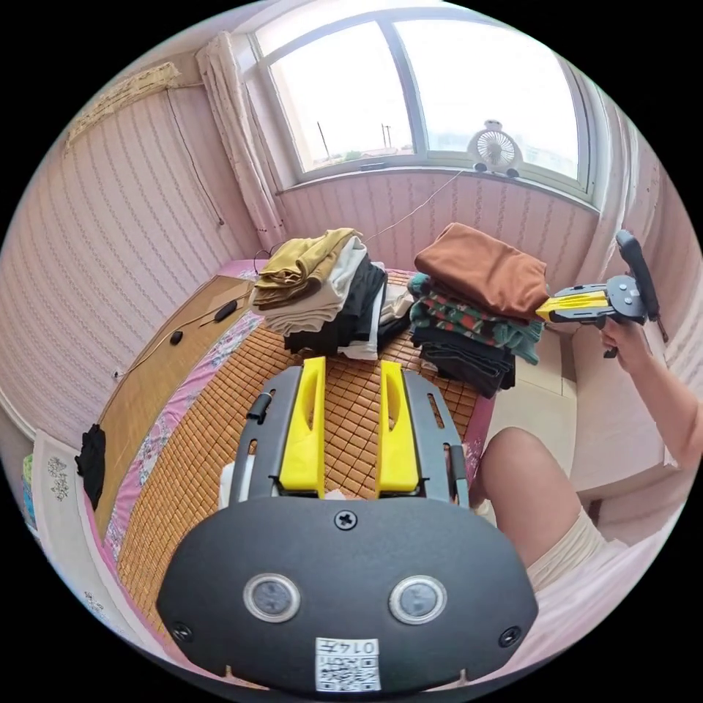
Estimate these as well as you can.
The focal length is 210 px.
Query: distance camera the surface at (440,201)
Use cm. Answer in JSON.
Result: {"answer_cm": 92.6}
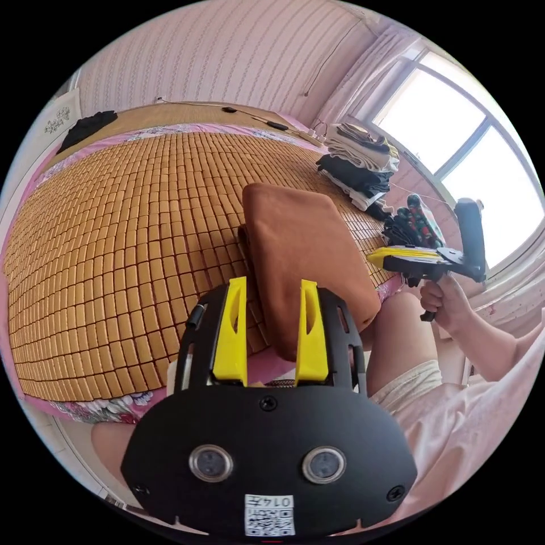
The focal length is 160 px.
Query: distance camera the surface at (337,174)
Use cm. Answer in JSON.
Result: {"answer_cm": 61.2}
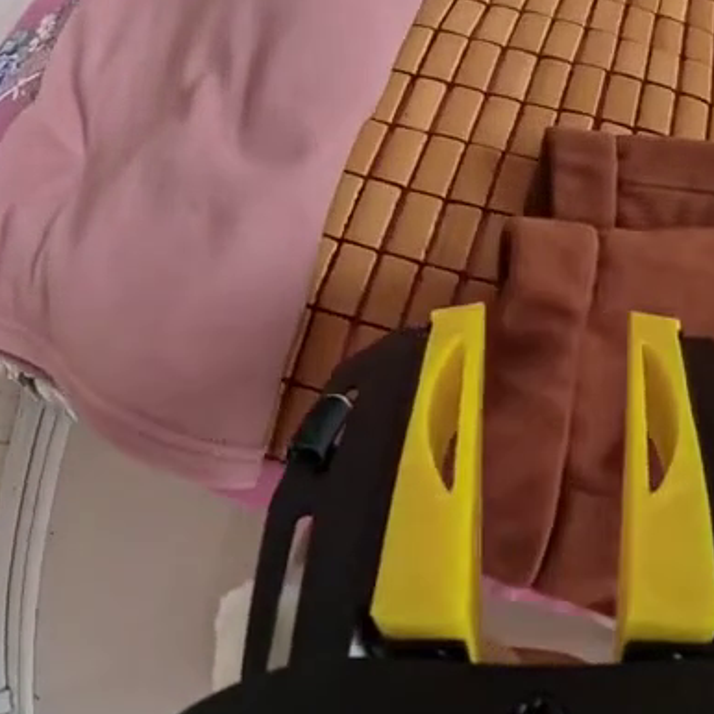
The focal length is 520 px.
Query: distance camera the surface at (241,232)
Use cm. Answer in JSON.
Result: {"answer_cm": 24.9}
